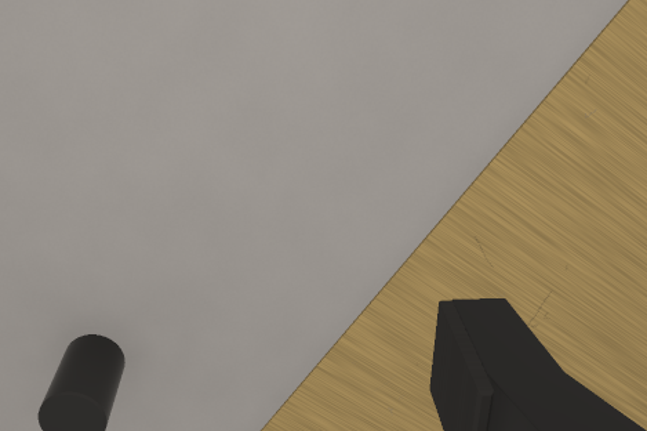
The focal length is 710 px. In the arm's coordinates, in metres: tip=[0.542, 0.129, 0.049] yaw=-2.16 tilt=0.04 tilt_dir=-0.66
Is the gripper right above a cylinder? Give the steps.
Cylinder: at (83, 391)
Going straight down, the gripper lands at: (230, 150)
Offset right in the picture ≈ -0.046 m
Offset up in the picture ≈ -0.066 m
Picture right, in the arm's axes = (cos(yaw), sin(yaw)) = (cos(-2.16), sin(-2.16)) = (-0.556, -0.831)
Picture up, in the arm's axes = (-sin(yaw), cos(yaw)) = (0.831, -0.556)
Move = offset right · picture right + offset up · picture up = -0.046 · (-0.556, -0.831) + (-0.066) · (0.831, -0.556) = (-0.029, 0.075) m
Goal = tip + move = (0.542, 0.129) + (-0.029, 0.075) = (0.513, 0.204) m
Distance to move = √((-0.029)² + 0.075²) = 0.080 m
Lined up (within 0.02 m)? 0.080 ≥ 0.02, so no
